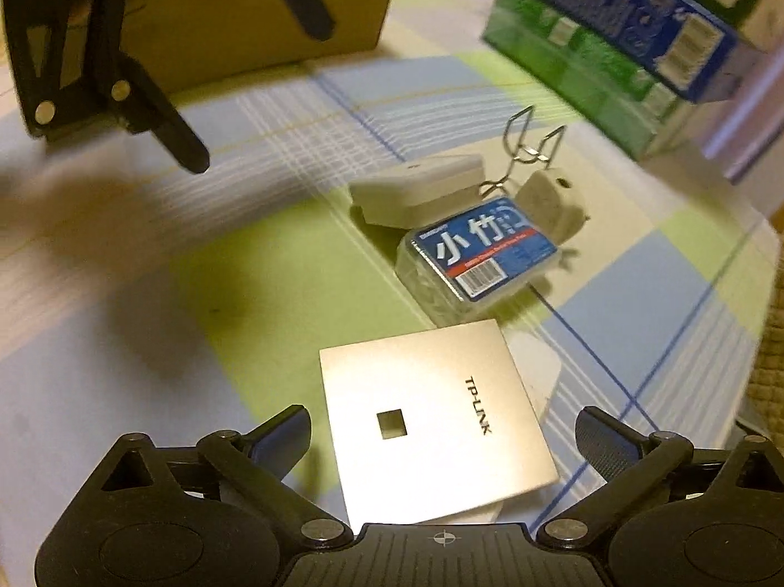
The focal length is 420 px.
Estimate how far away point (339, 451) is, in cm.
14.8
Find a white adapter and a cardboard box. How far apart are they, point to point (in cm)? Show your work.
White adapter: pixel (409, 195), depth ≈ 19.4 cm
Cardboard box: pixel (631, 7), depth ≈ 29.7 cm
Gap across the image ≈ 31.5 cm
Depth gap = 29.7 − 19.4 = 10.3 cm
Total distance = √(gap across the image² + depth gap²) = √(31.5² + 10.3²) = 33.1 cm
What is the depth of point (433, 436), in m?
0.156
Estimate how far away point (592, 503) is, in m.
0.064
